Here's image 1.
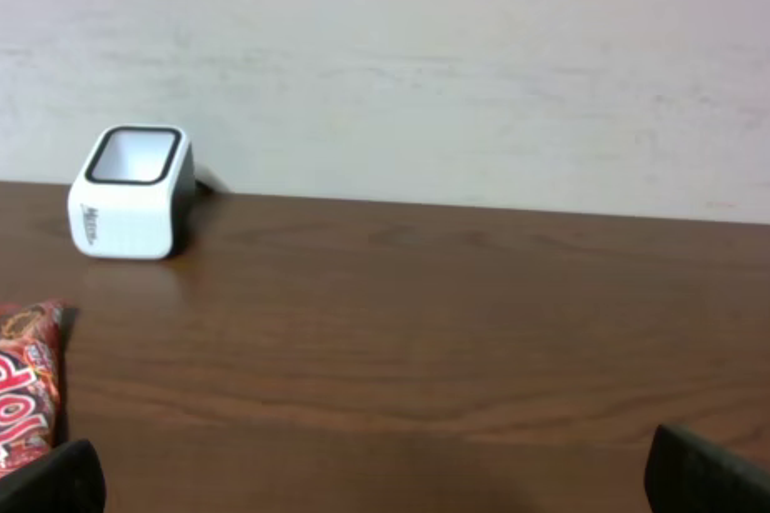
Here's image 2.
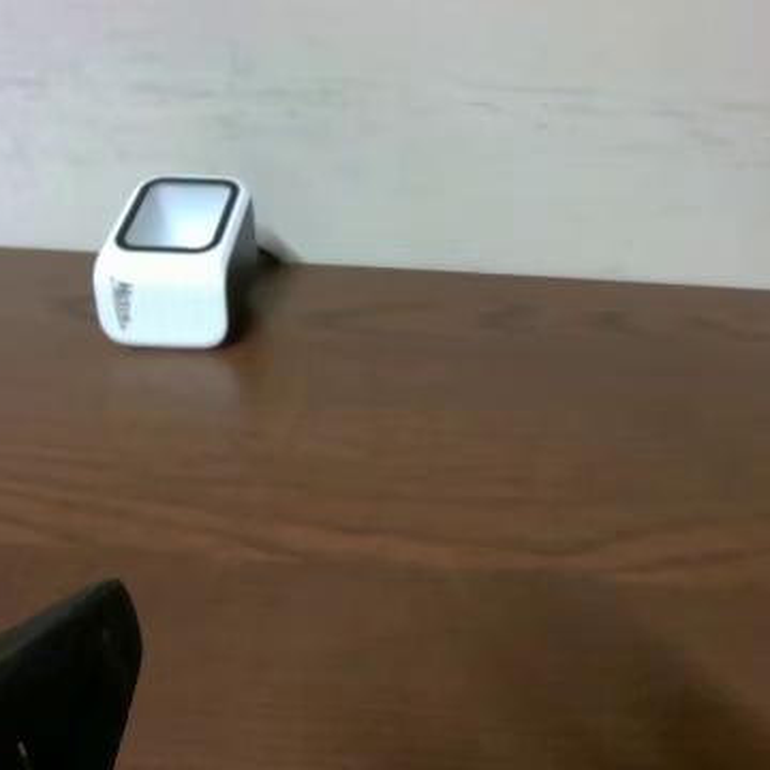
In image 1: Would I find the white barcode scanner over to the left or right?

left

